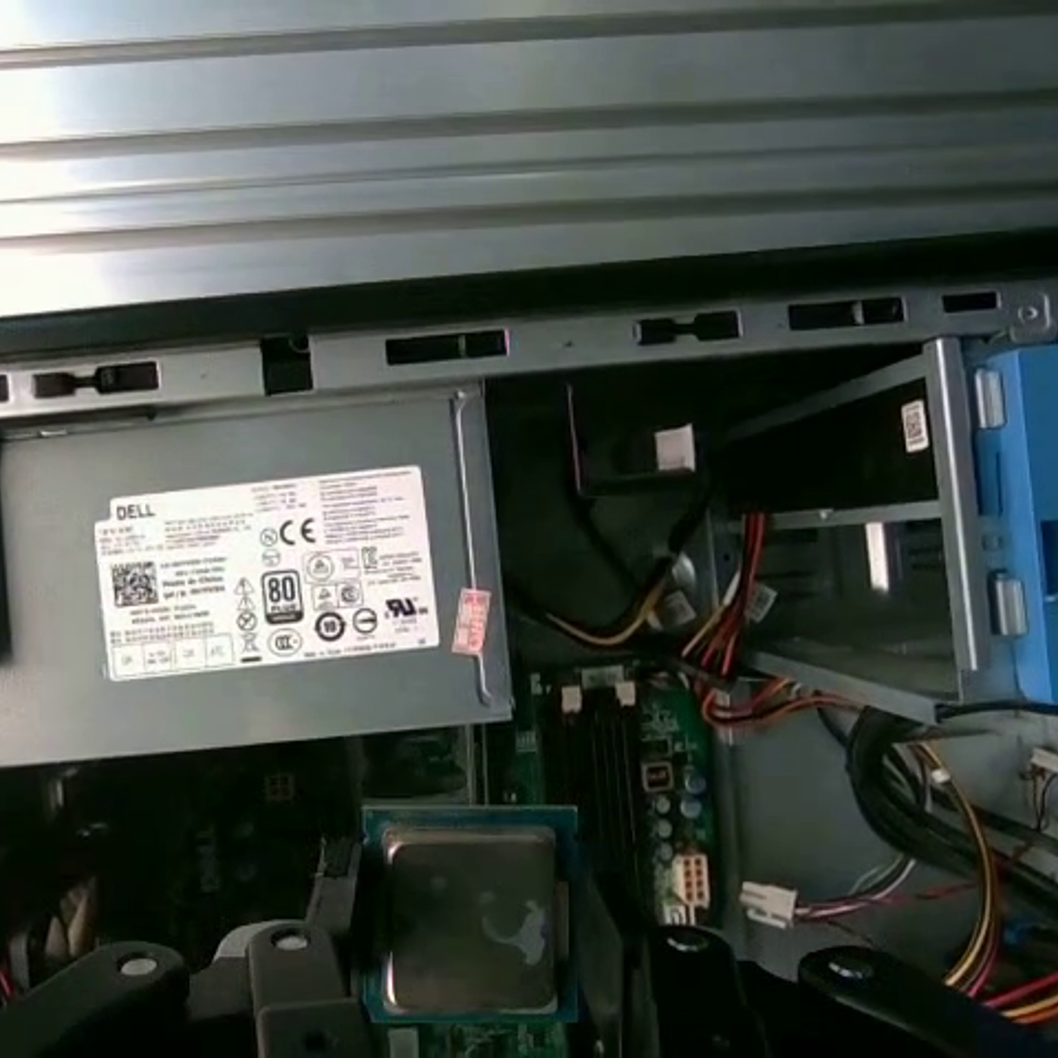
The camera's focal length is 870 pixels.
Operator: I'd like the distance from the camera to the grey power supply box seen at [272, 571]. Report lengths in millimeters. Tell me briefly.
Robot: I'd say 204 millimetres.
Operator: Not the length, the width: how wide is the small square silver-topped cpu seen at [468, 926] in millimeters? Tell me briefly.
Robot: Maybe 29 millimetres.
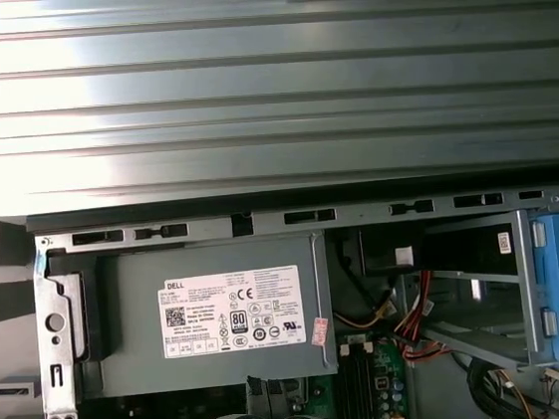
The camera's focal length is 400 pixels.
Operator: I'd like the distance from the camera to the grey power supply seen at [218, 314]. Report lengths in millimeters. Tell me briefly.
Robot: I'd say 215 millimetres.
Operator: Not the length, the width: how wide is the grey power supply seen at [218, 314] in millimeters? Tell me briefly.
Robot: Maybe 76 millimetres.
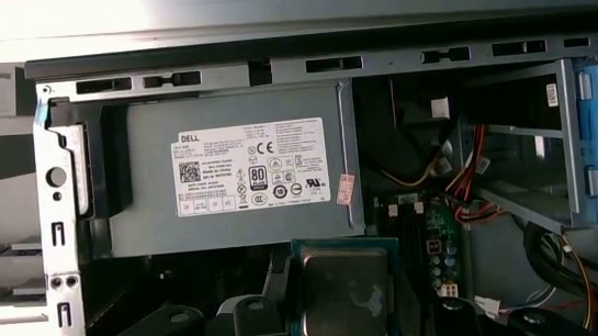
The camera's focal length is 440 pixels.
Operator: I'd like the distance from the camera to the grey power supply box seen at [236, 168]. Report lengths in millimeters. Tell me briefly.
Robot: I'd say 219 millimetres.
